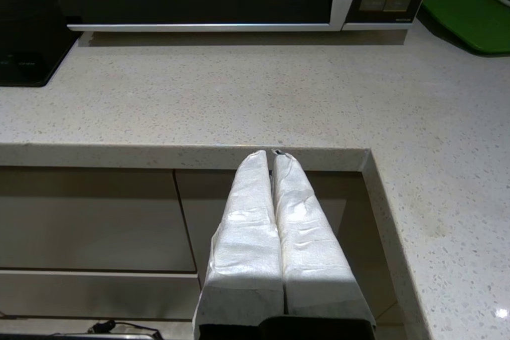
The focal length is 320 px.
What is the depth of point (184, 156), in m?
0.358
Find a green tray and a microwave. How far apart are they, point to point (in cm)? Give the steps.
Green tray: at (497, 29), depth ≈ 46.3 cm
Microwave: at (93, 15), depth ≈ 43.1 cm
Gap in the image plane ≈ 57.7 cm
Depth gap = 46.3 - 43.1 = 3.2 cm
Straight-line distance = √(gap in the image plane² + depth gap²) = √(57.7² + 3.2²) = 57.8 cm
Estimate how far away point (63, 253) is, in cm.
57.7
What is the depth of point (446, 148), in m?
0.336
